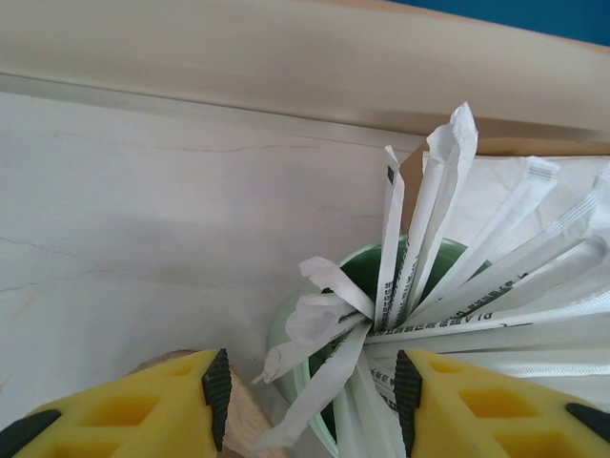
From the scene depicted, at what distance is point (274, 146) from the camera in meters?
0.337

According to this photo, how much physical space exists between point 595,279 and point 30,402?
12.77 inches

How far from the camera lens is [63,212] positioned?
11.29 inches

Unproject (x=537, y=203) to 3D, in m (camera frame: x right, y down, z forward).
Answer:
(0.085, -0.009, 0.137)

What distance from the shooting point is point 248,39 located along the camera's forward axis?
0.275m

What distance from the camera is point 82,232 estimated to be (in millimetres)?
285

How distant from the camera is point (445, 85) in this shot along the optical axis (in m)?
0.314

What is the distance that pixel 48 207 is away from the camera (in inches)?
11.25

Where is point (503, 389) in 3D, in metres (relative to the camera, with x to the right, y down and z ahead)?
(0.037, 0.030, 0.069)

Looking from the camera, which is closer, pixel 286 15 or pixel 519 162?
pixel 286 15

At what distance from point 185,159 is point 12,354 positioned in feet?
0.610

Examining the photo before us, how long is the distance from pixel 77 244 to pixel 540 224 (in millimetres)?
373

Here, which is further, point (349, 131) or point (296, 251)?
point (349, 131)

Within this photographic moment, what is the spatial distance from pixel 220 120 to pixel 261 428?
0.254m

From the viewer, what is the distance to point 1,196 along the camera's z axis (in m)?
0.282

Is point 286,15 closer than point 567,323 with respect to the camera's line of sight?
No

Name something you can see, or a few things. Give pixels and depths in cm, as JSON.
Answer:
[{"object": "wrapped straws", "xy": [418, 238], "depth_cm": 14.7}]

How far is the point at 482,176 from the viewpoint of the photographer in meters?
0.312
